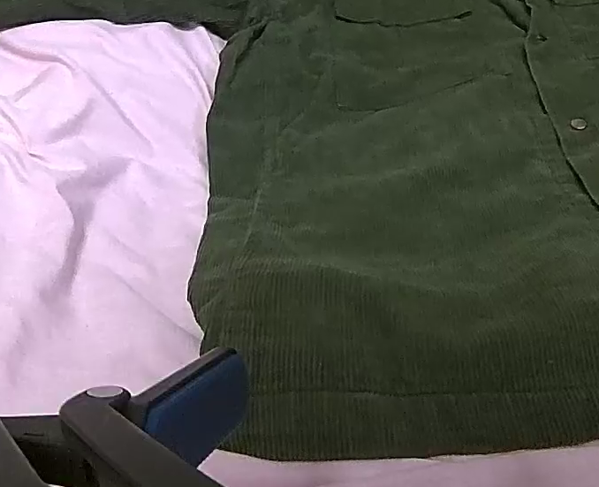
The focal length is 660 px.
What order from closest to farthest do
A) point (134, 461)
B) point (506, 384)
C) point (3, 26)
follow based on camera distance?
1. point (134, 461)
2. point (506, 384)
3. point (3, 26)

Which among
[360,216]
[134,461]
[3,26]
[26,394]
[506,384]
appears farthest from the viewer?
[3,26]

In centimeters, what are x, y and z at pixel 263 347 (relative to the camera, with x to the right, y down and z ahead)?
(-1.6, 4.5, 28.4)

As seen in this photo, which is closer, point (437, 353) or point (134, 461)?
point (134, 461)

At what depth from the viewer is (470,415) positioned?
0.837 ft

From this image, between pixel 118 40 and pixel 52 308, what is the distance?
0.777ft

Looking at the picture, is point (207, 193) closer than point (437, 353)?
No

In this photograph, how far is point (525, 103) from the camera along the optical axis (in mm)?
455

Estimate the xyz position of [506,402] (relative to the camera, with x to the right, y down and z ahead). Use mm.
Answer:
(82, 66, 254)

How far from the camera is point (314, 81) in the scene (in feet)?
1.673

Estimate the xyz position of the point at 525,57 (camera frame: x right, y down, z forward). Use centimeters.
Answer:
(17.8, -15.0, 49.2)

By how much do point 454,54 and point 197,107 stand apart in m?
0.217

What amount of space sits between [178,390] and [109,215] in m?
0.317

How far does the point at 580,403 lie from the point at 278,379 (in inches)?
4.93

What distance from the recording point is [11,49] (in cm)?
46.7

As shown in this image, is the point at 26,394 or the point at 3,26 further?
the point at 3,26

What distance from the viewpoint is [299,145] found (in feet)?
1.541

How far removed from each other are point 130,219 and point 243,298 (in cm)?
15.3

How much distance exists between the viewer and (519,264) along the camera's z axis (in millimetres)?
327

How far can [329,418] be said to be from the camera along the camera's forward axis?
26.6 centimetres

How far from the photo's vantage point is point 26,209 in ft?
1.256

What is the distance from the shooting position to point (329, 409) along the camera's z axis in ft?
0.877
